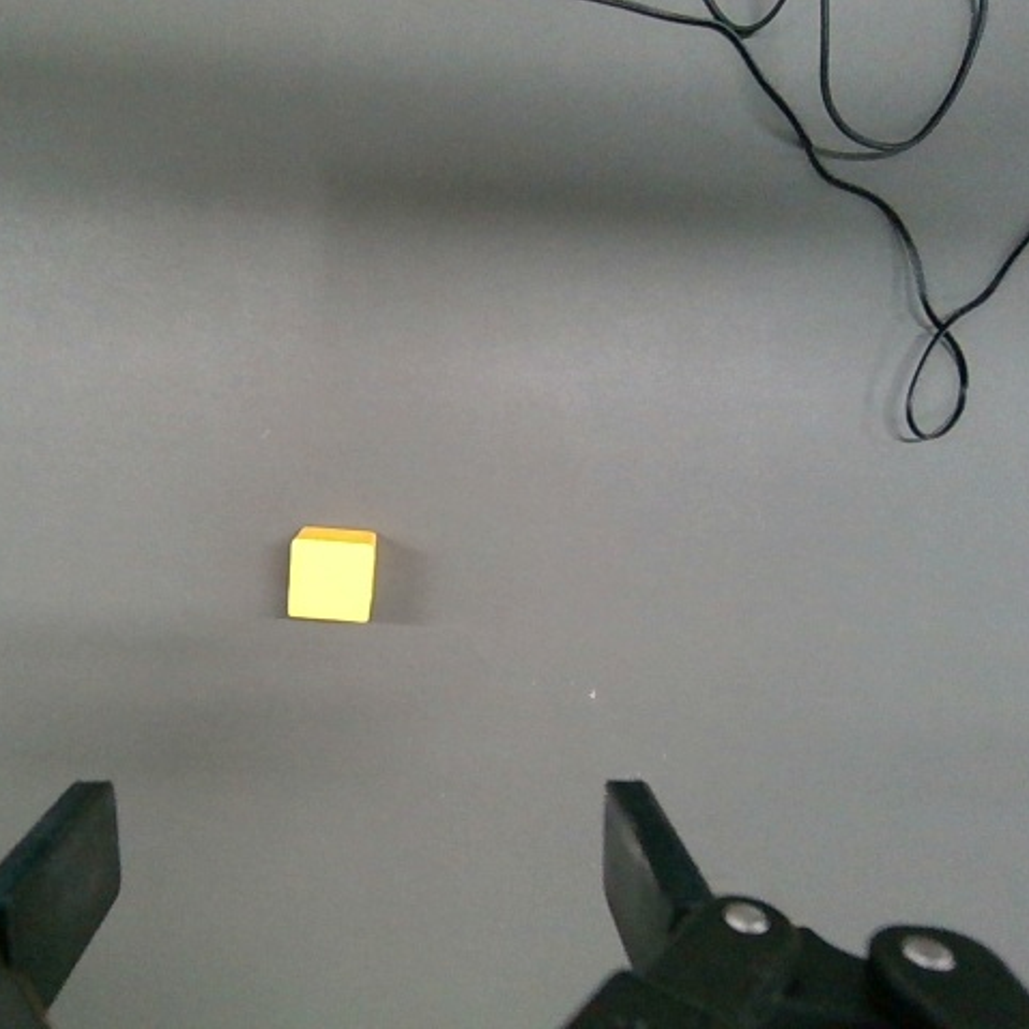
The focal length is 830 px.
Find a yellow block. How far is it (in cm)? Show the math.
Position in the image: (329, 557)
Edge pixels: (291, 570), (372, 577)
Span in pixels = √((372 - 291)² + (577 - 570)²) = 81 px
True span ≈ 5.1 cm
Depth = focal length × true span / span in pixels = 830 × 5.1 / 81 = 52.3 cm
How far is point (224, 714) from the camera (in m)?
0.582
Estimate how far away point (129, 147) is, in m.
0.533
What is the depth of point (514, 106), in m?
0.530
